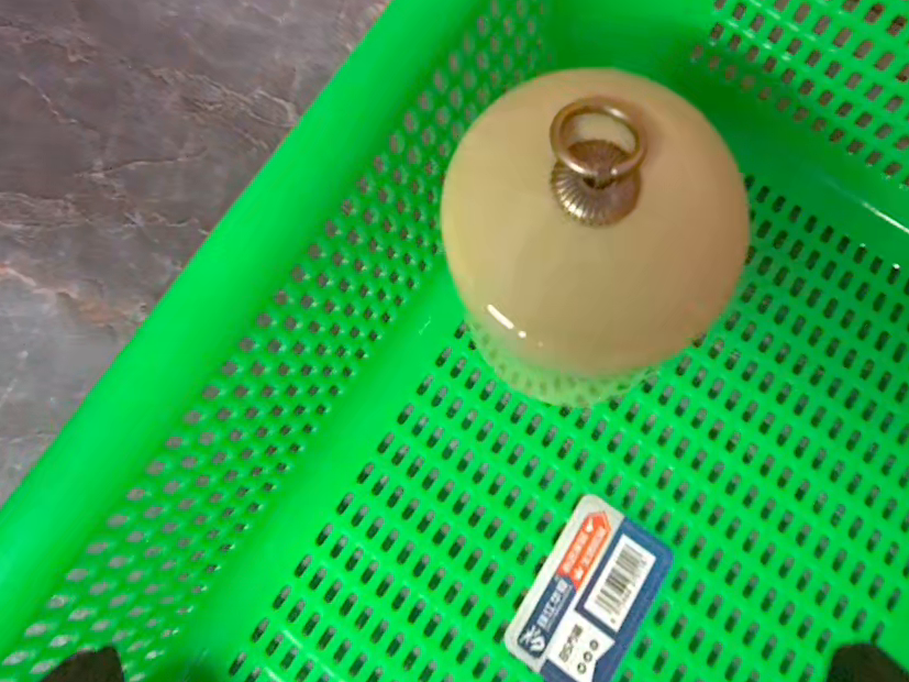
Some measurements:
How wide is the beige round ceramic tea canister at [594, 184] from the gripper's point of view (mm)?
80

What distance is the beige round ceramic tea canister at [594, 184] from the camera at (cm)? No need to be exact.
18

